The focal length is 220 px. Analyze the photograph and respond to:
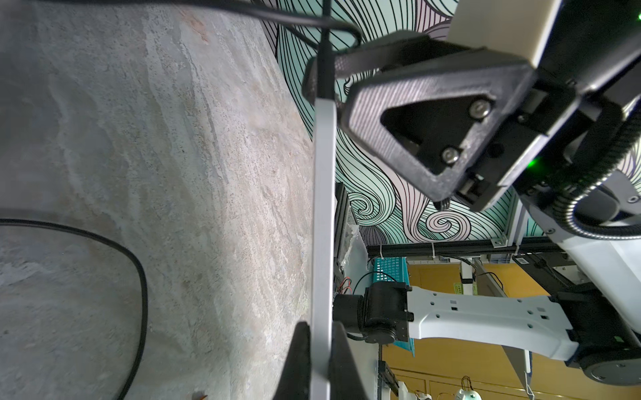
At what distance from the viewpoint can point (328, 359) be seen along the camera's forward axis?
0.241 feet

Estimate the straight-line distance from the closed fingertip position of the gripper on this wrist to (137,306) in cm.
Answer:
14.1

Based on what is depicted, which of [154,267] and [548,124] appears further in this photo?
[154,267]

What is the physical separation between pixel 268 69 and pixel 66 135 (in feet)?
0.890

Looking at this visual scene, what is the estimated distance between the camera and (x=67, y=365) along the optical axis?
12.7 centimetres

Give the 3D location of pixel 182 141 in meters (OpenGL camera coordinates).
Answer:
(-0.121, 0.053, -0.204)

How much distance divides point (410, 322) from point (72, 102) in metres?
0.431

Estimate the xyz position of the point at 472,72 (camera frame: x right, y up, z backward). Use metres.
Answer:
(0.063, 0.049, -0.090)

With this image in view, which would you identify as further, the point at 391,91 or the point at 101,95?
the point at 101,95

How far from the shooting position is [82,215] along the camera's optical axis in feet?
0.456

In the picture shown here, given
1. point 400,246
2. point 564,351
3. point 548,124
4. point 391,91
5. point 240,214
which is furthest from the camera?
point 400,246

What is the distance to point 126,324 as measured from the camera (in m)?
0.151

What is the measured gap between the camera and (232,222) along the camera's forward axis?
24.4 centimetres

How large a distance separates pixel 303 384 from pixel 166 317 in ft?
0.529

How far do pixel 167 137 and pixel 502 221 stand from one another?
0.762m

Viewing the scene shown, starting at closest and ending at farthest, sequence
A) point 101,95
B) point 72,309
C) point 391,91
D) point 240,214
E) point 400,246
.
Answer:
point 391,91 < point 72,309 < point 101,95 < point 240,214 < point 400,246

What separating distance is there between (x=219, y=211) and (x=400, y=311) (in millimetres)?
311

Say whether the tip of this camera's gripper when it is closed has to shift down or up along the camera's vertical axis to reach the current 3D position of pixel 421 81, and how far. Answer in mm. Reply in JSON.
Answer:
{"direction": "up", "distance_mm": 95}

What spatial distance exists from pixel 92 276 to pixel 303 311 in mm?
283

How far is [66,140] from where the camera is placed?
0.137 meters

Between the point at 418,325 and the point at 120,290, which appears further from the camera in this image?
the point at 418,325

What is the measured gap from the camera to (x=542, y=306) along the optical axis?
32.4cm

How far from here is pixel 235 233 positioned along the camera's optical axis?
24.6 centimetres

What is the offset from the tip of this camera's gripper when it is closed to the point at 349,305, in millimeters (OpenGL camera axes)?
(61, -125, -318)

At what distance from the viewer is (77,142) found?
0.141 metres

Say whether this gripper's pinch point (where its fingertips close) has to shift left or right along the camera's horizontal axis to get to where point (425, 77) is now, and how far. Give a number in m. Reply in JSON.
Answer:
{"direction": "right", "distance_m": 0.042}

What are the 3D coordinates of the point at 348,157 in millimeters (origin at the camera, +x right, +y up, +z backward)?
(82, 110, -571)
